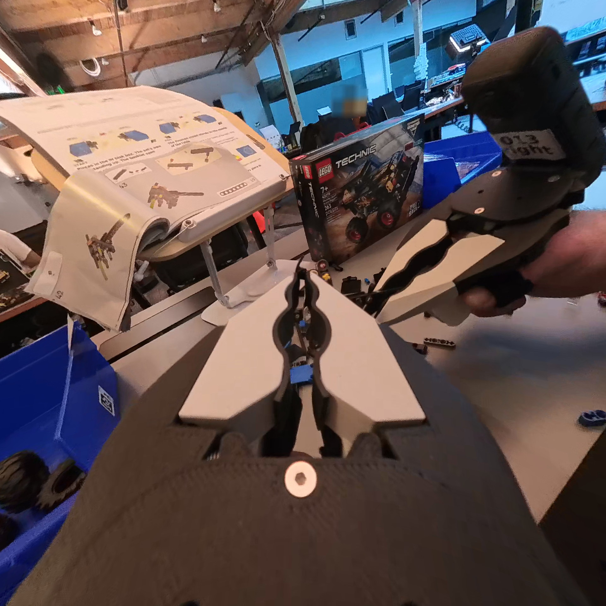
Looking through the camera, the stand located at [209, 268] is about 0.4m away.
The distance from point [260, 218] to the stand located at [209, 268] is 3.2m.
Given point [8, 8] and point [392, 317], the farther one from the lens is point [8, 8].
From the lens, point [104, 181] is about 0.3m away.
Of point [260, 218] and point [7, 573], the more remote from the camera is point [260, 218].
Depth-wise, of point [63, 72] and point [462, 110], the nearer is point [462, 110].
